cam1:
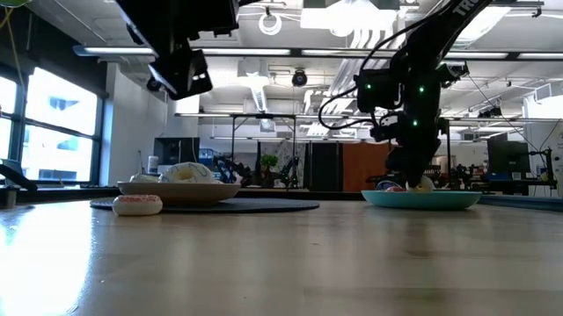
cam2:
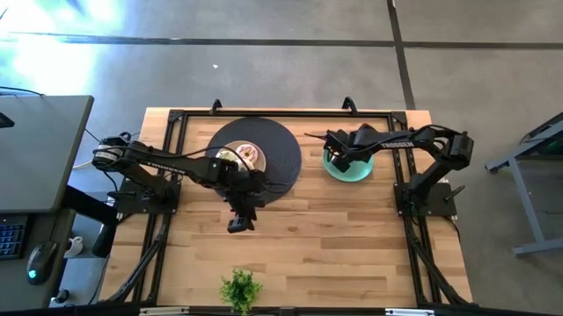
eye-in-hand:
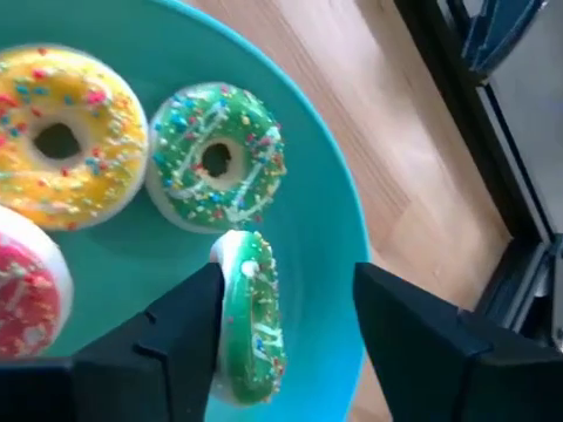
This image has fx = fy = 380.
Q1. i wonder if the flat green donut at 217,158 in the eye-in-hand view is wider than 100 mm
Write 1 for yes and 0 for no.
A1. 0

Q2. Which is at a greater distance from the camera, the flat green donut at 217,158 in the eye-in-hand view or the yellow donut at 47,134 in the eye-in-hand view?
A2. flat green donut

